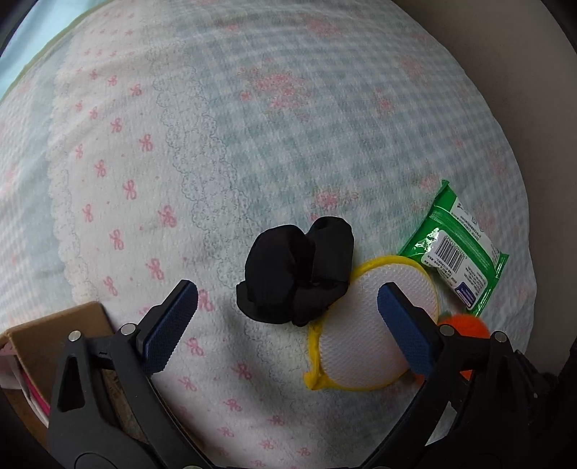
Depth to pixel <187, 96>, please.
[A] 26 centimeters
[B] 4 centimeters
[C] 14 centimeters
[D] 8 centimeters
C
I'd like the distance from the camera to pixel <208, 394>.
[A] 18 centimeters
[B] 12 centimeters
B
Please estimate how far pixel <167, 232> lies from pixel <244, 107>.
[A] 3 centimeters
[B] 19 centimeters
[C] 6 centimeters
[D] 10 centimeters
D
